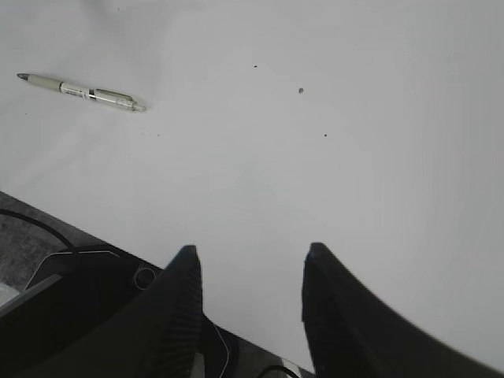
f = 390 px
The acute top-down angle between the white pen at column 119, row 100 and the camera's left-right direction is 16 degrees.
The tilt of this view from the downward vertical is 12 degrees.
